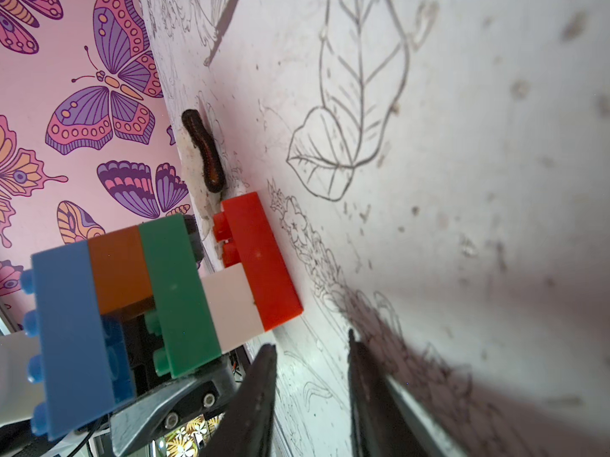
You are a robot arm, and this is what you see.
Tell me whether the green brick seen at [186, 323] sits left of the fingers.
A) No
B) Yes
B
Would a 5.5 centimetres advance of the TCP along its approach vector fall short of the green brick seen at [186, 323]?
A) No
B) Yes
A
